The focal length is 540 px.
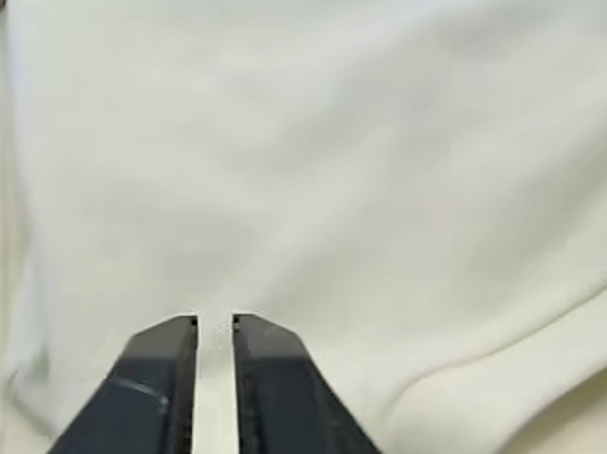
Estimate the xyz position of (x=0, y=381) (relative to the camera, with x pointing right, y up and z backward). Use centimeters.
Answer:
(-7.3, -3.7, -12.0)

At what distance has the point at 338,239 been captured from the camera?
13.9 centimetres

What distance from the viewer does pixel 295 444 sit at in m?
0.061

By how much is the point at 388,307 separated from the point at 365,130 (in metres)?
0.053

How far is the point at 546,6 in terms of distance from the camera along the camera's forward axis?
179mm

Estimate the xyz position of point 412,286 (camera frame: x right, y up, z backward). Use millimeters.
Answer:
(25, -14, -133)

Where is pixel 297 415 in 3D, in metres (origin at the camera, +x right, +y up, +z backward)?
(-0.001, -0.023, -0.064)

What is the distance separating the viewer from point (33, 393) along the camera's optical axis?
11.8cm

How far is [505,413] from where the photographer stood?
11.1 cm

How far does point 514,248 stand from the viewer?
0.137 m

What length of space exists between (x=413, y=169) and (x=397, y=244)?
2.3 centimetres

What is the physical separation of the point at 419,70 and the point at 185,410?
131mm

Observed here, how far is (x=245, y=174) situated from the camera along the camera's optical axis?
14.8 centimetres

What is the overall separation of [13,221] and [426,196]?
11.3 cm

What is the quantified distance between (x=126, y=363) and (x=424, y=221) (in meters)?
0.091

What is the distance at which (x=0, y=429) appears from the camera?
11.4 cm

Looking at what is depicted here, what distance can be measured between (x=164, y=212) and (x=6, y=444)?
0.223ft

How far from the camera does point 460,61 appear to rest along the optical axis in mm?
169
